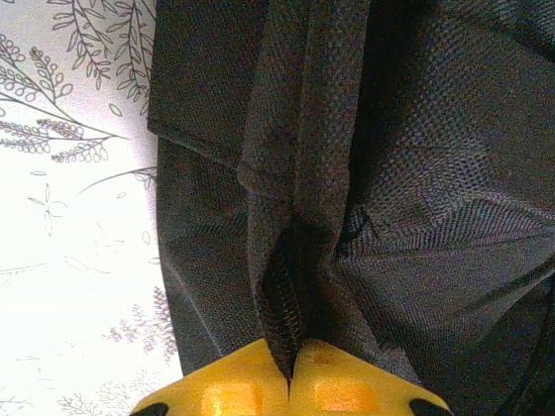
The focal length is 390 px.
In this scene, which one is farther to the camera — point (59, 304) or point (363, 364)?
point (59, 304)

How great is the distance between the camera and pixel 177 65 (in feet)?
0.426

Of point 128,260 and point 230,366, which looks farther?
point 128,260

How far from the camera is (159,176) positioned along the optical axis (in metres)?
0.158

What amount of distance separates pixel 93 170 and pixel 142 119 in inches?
1.09

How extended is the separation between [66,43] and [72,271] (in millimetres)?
87

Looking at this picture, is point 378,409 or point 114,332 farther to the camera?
point 114,332

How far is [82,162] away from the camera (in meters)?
0.148

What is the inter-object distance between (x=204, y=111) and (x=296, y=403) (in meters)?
0.094

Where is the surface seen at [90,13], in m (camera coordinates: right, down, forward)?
(-0.065, -0.068, 0.135)

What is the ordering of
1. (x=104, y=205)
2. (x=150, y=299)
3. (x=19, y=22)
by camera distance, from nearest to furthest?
(x=19, y=22) → (x=104, y=205) → (x=150, y=299)

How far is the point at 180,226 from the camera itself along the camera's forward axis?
149 mm

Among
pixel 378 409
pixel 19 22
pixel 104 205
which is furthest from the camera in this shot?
pixel 104 205

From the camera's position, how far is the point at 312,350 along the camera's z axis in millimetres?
83

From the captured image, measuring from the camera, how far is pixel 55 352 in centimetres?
16.4

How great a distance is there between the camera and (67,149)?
144 mm

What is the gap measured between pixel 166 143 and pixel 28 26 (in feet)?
0.187

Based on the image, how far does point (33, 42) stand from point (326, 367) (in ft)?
0.451

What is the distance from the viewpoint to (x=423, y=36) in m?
0.100

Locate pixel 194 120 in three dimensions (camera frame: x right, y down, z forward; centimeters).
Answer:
(-2.8, -2.9, 12.9)

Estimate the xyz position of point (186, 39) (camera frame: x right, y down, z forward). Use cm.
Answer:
(-2.9, -5.5, 12.6)

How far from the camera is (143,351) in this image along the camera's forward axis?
185mm

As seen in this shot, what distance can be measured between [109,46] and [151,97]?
0.024 metres
